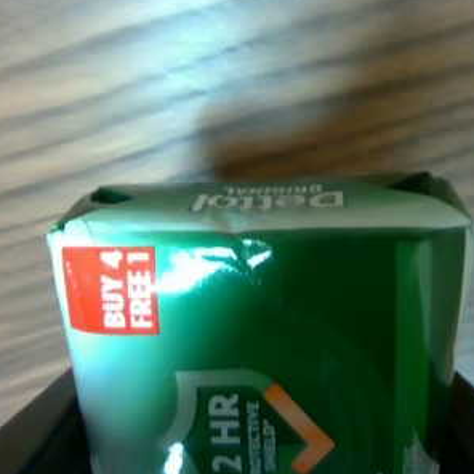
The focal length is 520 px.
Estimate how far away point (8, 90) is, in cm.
12.3
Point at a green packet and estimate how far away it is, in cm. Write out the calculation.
Pixel: (263, 295)
Opposite edges: (64, 325), (457, 325)
Size in pixels = 457 - 64 = 393 px
True size ≈ 5.1 cm
Depth = focal length * true size / size in pixels = 520 * 5.1 / 393 = 6.7 cm
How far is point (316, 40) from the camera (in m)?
0.11
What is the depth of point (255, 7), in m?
0.11
